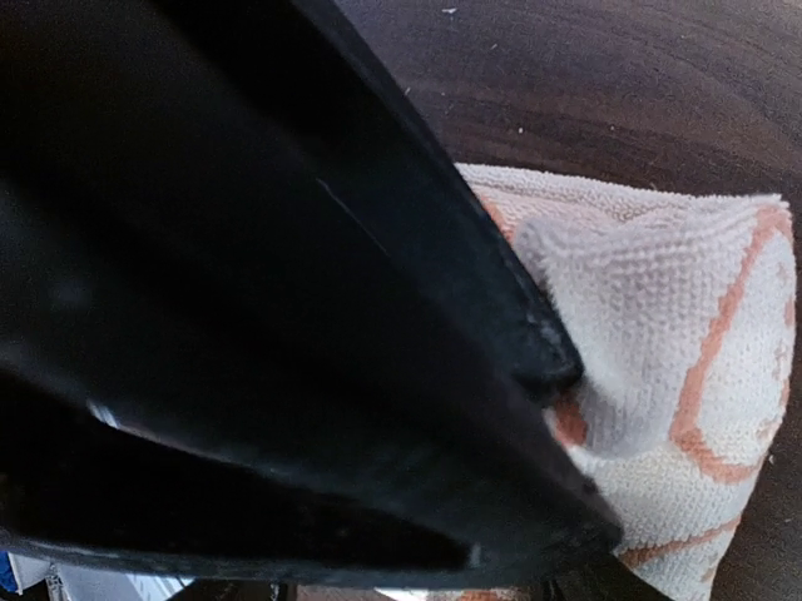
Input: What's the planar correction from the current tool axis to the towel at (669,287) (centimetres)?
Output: Right: 3.5 cm / up: 6.8 cm.
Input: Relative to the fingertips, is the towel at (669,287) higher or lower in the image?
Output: Higher.
